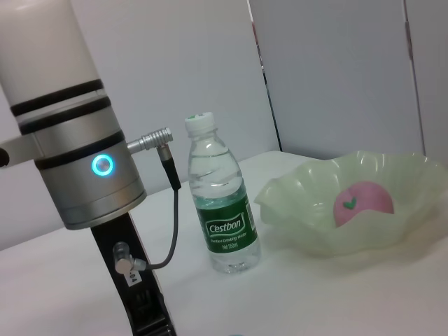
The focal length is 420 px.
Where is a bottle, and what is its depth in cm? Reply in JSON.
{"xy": [222, 202], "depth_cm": 44.7}
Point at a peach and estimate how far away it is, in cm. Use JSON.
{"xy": [362, 202], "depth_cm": 46.8}
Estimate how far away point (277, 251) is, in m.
0.498
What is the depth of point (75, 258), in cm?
63.6
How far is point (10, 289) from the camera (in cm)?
59.0
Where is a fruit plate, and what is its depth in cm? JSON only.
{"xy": [302, 210], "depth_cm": 55.4}
